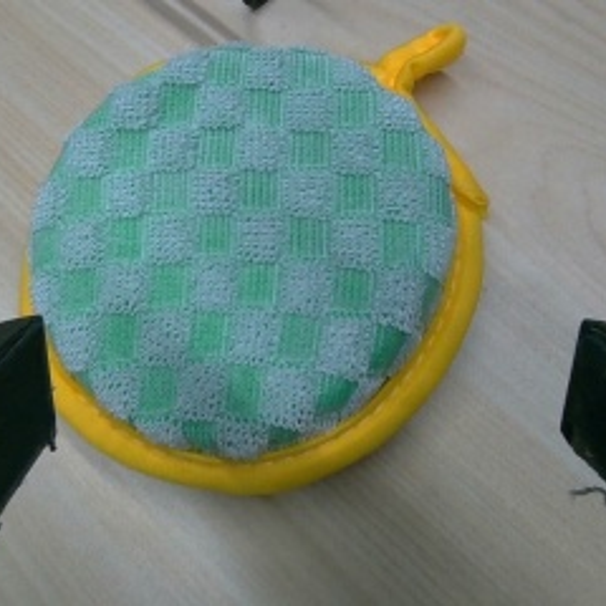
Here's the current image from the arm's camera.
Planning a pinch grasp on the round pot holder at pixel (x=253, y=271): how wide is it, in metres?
0.113

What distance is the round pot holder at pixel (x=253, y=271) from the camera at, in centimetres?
12.6

